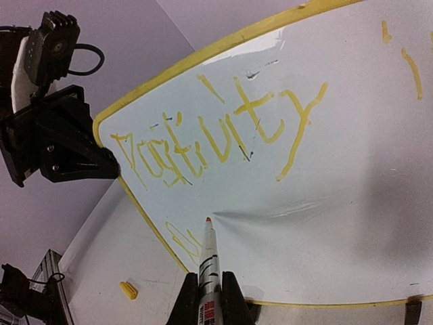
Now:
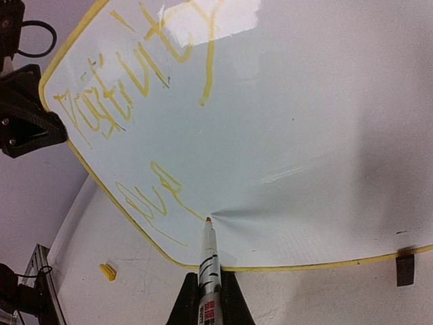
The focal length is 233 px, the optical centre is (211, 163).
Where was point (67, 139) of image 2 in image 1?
[119, 176]
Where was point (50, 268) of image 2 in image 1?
[62, 276]
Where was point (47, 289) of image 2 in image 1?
[58, 297]
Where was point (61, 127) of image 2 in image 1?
[115, 165]
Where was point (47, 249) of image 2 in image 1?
[59, 255]
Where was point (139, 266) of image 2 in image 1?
[163, 289]
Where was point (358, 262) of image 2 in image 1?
[374, 304]
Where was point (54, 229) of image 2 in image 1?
[68, 236]
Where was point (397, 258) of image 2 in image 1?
[407, 304]
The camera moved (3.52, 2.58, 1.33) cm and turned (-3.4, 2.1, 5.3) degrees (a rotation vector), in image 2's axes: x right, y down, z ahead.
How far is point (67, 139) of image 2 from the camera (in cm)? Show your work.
Same point in image 1: (119, 176)
Lens distortion: too large to triangulate
Estimated depth ≈ 16.1 cm
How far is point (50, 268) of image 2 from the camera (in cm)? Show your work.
Same point in image 1: (62, 276)
Lens distortion: too large to triangulate
Estimated depth ≈ 43.2 cm
